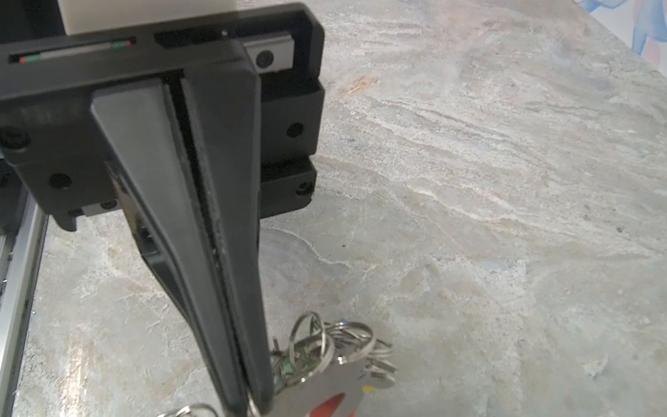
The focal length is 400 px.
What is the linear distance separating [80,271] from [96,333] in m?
0.049

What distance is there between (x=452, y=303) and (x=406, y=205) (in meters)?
0.089

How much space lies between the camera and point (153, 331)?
0.246 m

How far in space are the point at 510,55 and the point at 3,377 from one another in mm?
611

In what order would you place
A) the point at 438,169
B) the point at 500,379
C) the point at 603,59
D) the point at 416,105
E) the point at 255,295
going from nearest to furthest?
the point at 255,295 < the point at 500,379 < the point at 438,169 < the point at 416,105 < the point at 603,59

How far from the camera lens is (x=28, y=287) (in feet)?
0.825

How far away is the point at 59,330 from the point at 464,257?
0.303 metres

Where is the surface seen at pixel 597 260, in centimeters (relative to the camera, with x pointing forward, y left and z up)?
(36.4, -20.9, -4.1)

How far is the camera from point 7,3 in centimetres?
15.9

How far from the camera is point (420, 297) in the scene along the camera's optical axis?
306mm

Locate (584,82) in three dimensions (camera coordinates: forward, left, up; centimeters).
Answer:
(54.4, -29.1, 13.9)

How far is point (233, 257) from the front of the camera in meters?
0.089

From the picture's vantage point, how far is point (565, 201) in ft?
1.322

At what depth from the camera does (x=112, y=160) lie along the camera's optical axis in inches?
3.62

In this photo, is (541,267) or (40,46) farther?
(541,267)

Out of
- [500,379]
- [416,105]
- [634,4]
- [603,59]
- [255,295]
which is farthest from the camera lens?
[634,4]

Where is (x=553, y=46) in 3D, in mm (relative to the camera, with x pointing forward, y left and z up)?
(588, -277, 195)

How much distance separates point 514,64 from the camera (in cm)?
54.6

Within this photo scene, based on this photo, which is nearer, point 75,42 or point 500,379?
point 75,42

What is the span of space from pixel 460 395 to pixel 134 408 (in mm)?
204

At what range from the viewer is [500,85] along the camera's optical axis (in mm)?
509

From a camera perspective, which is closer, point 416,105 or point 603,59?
point 416,105

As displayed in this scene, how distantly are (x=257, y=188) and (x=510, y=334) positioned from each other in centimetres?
26.5
